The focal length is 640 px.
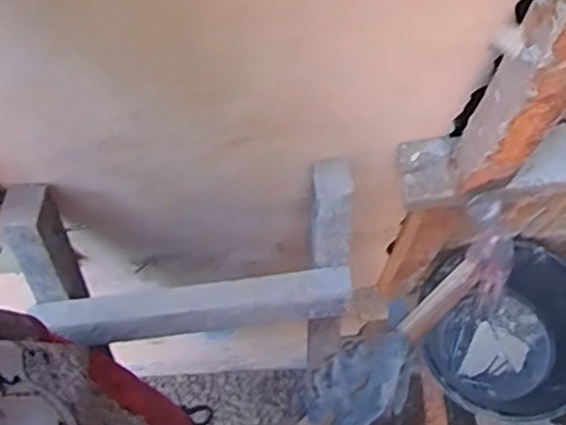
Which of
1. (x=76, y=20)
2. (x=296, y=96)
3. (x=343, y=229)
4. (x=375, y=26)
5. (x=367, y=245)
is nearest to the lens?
(x=76, y=20)

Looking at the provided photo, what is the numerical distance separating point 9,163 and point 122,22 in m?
0.236

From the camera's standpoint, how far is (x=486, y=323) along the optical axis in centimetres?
119.4

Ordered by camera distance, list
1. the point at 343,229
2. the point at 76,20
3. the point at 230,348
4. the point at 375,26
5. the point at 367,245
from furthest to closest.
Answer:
the point at 230,348 → the point at 367,245 → the point at 343,229 → the point at 375,26 → the point at 76,20

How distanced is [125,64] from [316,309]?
0.384 m

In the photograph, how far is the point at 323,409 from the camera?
54.4 cm

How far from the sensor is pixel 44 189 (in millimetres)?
655

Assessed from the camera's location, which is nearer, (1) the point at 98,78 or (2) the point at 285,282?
(1) the point at 98,78

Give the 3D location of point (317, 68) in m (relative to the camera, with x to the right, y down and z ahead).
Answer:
(0.027, -0.115, 0.511)

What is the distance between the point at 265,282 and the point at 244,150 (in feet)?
0.542

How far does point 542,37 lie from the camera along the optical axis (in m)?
0.418

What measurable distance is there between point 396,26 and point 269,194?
0.320 metres

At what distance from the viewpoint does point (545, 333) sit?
1.177 meters

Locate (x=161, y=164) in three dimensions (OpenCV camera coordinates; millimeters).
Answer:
(-121, -48, 641)

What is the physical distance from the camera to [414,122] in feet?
2.039

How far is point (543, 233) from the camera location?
3.395 ft

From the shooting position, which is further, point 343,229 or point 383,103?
point 343,229

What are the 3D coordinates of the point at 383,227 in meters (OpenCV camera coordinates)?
(0.145, 0.021, 0.921)

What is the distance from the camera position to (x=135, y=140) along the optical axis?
584 mm

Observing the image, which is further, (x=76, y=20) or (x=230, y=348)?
(x=230, y=348)

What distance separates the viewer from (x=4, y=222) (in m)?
0.614

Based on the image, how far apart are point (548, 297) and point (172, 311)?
680mm

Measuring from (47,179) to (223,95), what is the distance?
220 mm
